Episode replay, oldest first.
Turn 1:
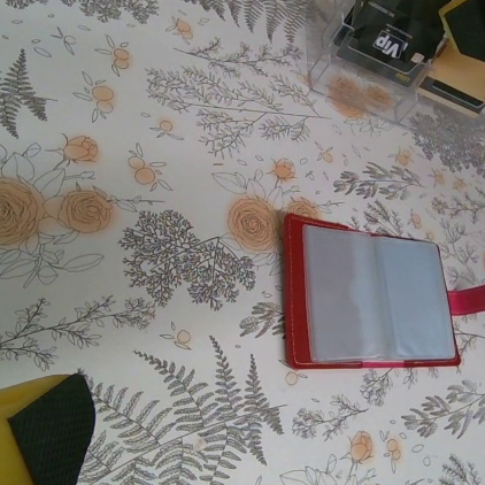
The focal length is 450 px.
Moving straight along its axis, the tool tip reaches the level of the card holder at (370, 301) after 199 mm.
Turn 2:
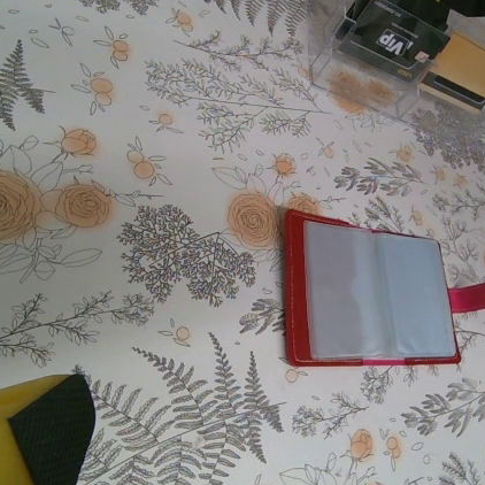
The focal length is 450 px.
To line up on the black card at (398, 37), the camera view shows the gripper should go up.
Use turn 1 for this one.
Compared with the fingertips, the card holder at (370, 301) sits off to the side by 49 mm right.
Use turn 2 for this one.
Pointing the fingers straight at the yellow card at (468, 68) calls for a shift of 155 mm right and 26 mm up.
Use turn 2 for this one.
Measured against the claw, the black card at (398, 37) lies right.
